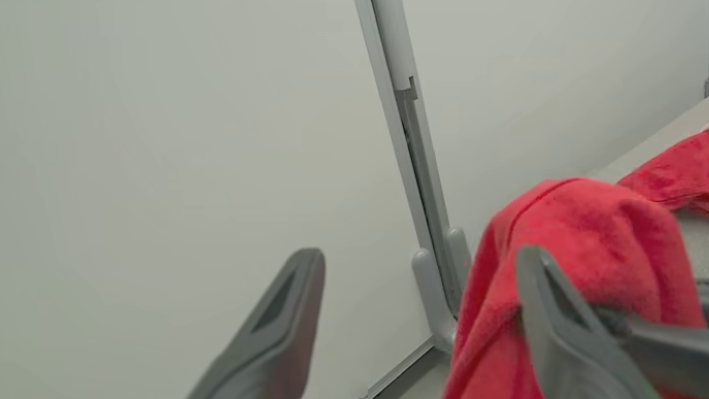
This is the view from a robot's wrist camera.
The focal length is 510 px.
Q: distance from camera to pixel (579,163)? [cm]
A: Close to 102.0 cm.
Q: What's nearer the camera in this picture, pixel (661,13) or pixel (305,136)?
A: Pixel (305,136) is the nearer one.
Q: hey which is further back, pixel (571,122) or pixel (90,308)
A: Pixel (571,122) lies farther out.
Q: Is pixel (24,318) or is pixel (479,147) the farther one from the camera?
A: Pixel (479,147) is the more distant one.
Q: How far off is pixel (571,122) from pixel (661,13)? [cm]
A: Approximately 41.5 cm.
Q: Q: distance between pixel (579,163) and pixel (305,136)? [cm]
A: The distance is about 64.3 cm.
